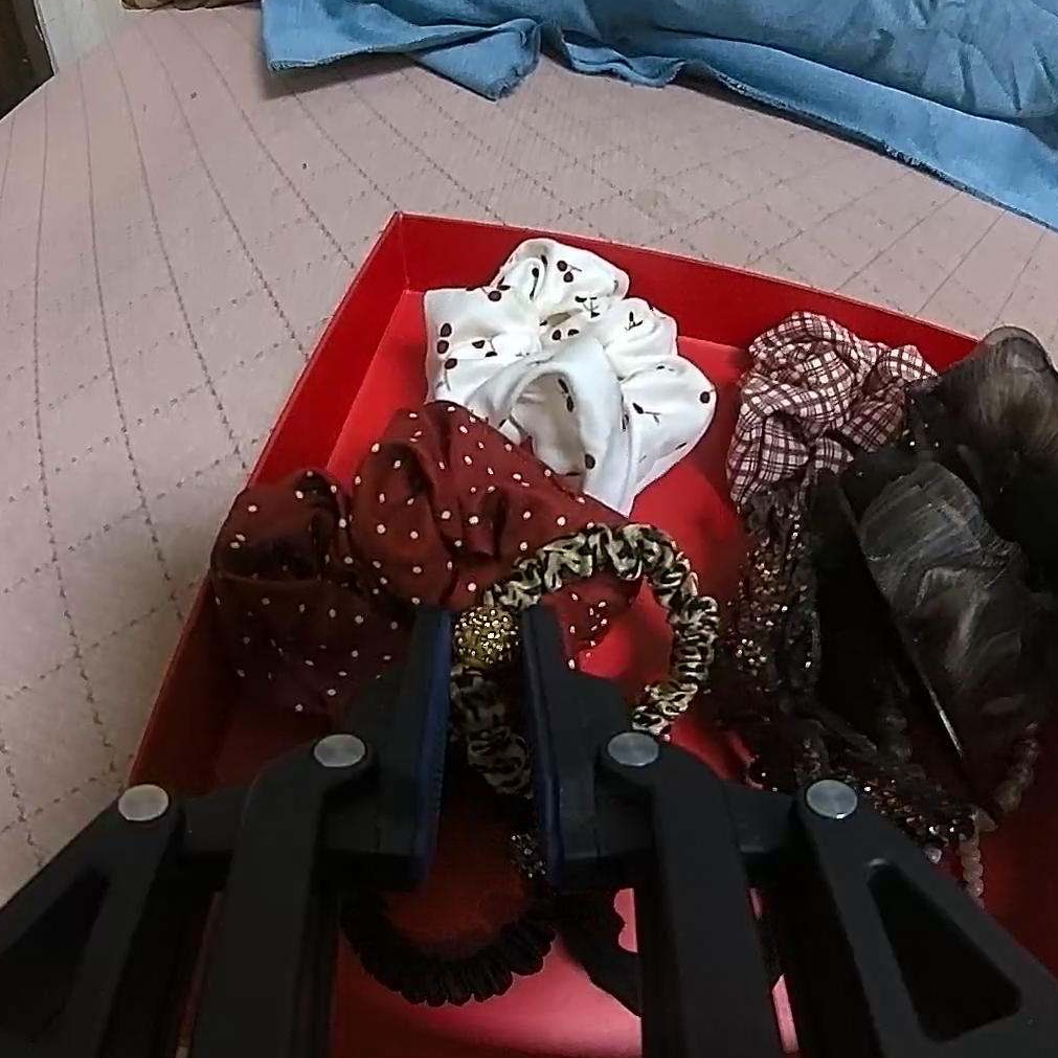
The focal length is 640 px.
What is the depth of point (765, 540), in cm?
14.5
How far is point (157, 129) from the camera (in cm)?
33.5
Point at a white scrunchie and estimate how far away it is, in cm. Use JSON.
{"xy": [548, 351], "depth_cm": 15.3}
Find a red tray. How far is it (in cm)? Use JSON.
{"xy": [363, 379], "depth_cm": 20.1}
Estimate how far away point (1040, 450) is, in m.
0.113
